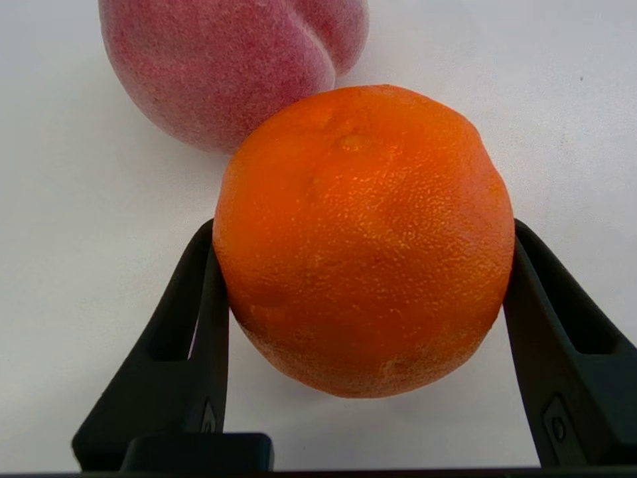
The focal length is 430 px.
To pick up the orange near (363, 241), how wide is it across, in centimetres?
around 6.5 cm

What depth does the camera see the peach near (228, 63) at, in centimetres?
around 9.6 cm

Camera-to-orange near (363, 241) range, in centimetres?
around 7.8 cm

